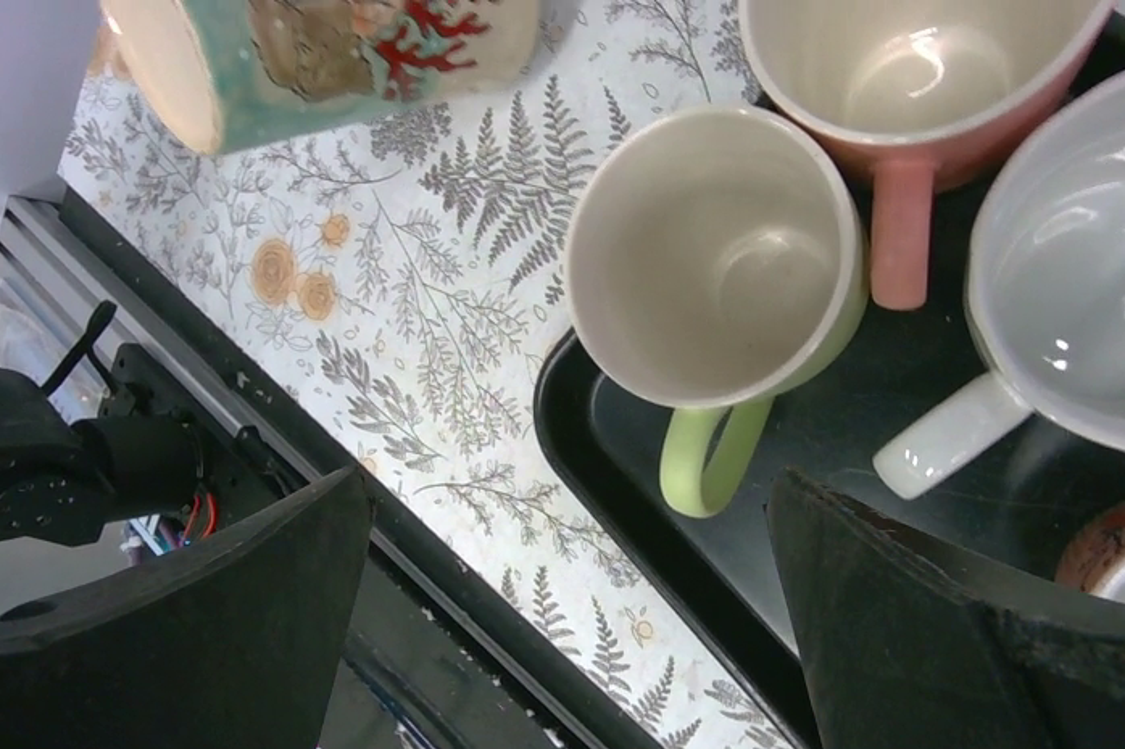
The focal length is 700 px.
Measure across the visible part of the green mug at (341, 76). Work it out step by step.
Physical size ≈ 14.6 cm
Edges: (132, 76), (516, 76)
Size in pixels = 516 - 132 = 384 px
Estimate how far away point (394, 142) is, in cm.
37.0
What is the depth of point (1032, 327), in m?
0.236
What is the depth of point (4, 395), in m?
0.351
